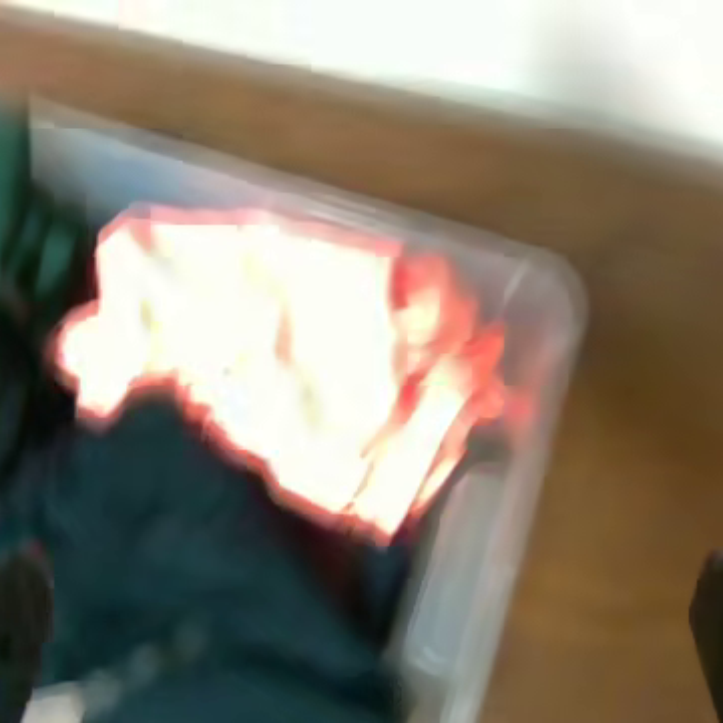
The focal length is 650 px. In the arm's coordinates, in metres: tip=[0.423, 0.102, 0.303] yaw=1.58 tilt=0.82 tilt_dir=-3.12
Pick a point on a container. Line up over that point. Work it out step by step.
Container: at (525, 434)
Where the gripper would land: (375, 620)
Offset right in the image ~ 0.071 m
Offset up in the image ~ 0.082 m
Image right, in the arm's axes = (cos(yaw), sin(yaw)) = (cos(1.58), sin(1.58)) = (-0.009, 1.000)
Image up, in the arm's axes = (-sin(yaw), cos(yaw)) = (-1.000, -0.009)
Move = offset right * image right + offset up * image up = 0.071 * (-0.009, 1.000) + 0.082 * (-1.000, -0.009) = (-0.083, 0.070) m
New position = tip + move = (0.423, 0.102) + (-0.083, 0.070) = (0.340, 0.172) m
Distance to move = sqrt((-0.083)**2 + 0.070**2) = 0.109 m
Lined up already (within 0.02 m)? 0.109 >= 0.02, so no
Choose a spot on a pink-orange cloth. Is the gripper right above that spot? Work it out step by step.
Pink-orange cloth: at (276, 352)
Where the gripper would land: (375, 620)
Offset right in the image ~ -0.048 m
Offset up in the image ~ 0.118 m
Image right, in the arm's axes = (cos(yaw), sin(yaw)) = (cos(1.58), sin(1.58)) = (-0.009, 1.000)
Image up, in the arm's axes = (-sin(yaw), cos(yaw)) = (-1.000, -0.009)
Move = offset right * image right + offset up * image up = -0.048 * (-0.009, 1.000) + 0.118 * (-1.000, -0.009) = (-0.118, -0.049) m
New position = tip + move = (0.423, 0.102) + (-0.118, -0.049) = (0.305, 0.053) m
Distance to move = sqrt((-0.118)**2 + (-0.049)**2) = 0.128 m
Lined up (within 0.02 m)? 0.128 >= 0.02, so no
